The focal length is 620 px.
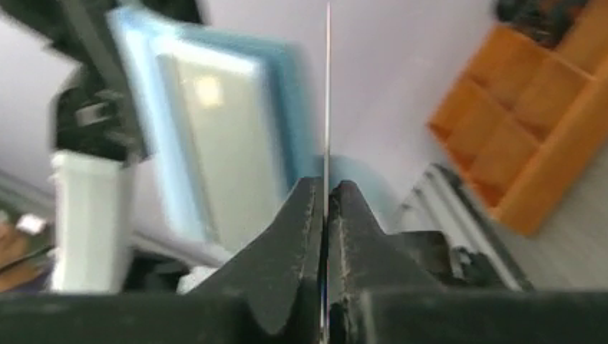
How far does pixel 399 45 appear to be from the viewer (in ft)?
2.635

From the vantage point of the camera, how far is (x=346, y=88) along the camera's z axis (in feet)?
2.702

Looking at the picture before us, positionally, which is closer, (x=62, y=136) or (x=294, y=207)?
(x=294, y=207)

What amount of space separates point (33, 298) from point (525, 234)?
2.131 ft

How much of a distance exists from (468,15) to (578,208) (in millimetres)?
320

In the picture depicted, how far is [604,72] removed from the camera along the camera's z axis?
56.5 cm

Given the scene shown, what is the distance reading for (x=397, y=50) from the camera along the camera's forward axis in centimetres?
80.7

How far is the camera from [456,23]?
799 millimetres

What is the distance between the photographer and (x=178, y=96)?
0.208 m

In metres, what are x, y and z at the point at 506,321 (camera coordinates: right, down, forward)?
(0.011, 0.008, 0.034)

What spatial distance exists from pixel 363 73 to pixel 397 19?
0.085 meters

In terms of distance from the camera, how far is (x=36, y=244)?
82.1 centimetres

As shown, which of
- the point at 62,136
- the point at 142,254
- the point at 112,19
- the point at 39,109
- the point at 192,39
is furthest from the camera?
the point at 39,109

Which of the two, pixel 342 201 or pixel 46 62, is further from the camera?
pixel 46 62

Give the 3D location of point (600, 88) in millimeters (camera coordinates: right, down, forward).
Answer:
(282, -80, 571)

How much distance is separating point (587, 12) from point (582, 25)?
0.014 m

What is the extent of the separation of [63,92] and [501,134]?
0.458 meters

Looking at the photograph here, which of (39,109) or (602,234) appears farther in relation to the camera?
(39,109)

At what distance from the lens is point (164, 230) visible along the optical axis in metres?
0.879

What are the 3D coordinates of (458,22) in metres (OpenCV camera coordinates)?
(0.205, -0.198, 0.797)

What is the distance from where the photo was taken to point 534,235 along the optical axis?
63.3 centimetres

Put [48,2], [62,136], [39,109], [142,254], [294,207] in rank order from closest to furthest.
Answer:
[294,207] → [48,2] → [62,136] → [142,254] → [39,109]

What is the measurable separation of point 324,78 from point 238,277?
739 millimetres
